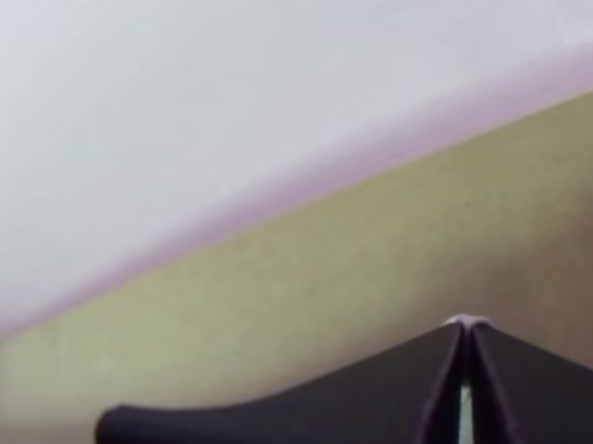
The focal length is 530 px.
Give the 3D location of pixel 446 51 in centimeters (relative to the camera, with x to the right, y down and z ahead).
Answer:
(4.4, -5.2, 15.2)

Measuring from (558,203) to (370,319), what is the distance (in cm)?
6.6

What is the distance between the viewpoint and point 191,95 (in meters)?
0.17

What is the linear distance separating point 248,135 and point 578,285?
0.12 meters

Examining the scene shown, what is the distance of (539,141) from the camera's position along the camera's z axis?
0.458 feet

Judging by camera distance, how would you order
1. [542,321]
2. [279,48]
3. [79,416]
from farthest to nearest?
[79,416]
[279,48]
[542,321]

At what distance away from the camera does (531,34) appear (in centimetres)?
14.1

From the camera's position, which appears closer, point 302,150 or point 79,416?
point 302,150

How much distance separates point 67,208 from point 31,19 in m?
0.11

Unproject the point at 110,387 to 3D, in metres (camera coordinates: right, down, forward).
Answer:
(-0.100, 0.083, 0.255)

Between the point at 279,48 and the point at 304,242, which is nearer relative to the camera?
the point at 279,48

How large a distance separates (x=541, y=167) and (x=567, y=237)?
0.075 ft

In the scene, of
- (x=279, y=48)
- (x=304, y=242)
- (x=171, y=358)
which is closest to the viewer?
(x=279, y=48)

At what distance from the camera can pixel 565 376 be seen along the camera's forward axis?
6.1 cm

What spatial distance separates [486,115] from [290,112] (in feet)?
0.22

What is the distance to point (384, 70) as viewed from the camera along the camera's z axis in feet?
0.53

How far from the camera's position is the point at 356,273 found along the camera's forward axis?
0.17 m

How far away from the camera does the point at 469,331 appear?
0.09m

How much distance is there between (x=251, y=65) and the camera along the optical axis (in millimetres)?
162

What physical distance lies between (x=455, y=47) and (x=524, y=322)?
0.08 meters

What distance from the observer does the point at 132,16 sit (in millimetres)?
147

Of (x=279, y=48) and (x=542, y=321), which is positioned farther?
(x=279, y=48)

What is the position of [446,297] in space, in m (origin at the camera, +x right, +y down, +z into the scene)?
(0.042, 0.022, 0.145)
